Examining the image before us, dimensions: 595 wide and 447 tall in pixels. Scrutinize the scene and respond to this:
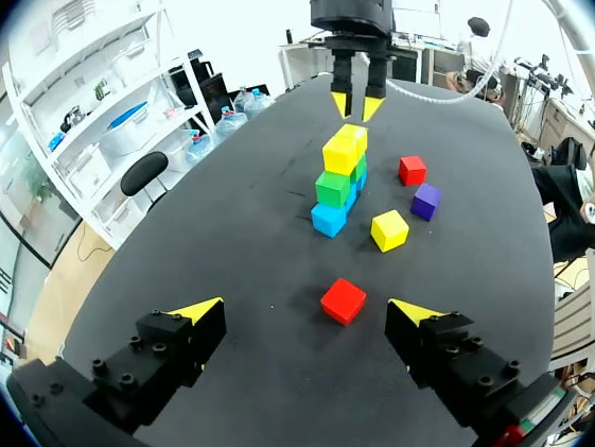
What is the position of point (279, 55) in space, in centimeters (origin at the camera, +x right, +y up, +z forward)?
(-25.1, 216.4, 229.3)

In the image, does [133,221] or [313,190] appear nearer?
[313,190]

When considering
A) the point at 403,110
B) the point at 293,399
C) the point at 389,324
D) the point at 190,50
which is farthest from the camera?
the point at 190,50

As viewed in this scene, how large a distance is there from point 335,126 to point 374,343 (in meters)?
0.403

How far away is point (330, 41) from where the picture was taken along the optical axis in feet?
0.665

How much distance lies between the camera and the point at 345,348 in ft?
0.604

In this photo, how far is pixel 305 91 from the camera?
60.6 cm

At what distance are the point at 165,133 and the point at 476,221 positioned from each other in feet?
5.246

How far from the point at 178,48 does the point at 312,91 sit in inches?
48.16

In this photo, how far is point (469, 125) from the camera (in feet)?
1.248

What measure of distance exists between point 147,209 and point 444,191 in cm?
163.2

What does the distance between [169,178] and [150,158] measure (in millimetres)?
535

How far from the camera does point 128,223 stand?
1.165 meters

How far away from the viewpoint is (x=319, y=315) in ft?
0.689

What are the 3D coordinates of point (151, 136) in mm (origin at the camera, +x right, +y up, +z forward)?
(-955, 558, 1144)

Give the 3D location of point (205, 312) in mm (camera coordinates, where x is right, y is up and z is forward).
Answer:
(-41, -39, 87)

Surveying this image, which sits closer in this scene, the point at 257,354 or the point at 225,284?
the point at 257,354

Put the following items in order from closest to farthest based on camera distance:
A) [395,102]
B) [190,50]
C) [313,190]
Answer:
[313,190] → [395,102] → [190,50]

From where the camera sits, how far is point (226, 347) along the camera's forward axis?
202mm

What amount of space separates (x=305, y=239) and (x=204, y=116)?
161.6 cm

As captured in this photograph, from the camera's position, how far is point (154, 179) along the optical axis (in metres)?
1.356

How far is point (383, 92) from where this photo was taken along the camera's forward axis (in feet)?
0.725

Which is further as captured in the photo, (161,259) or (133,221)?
(133,221)
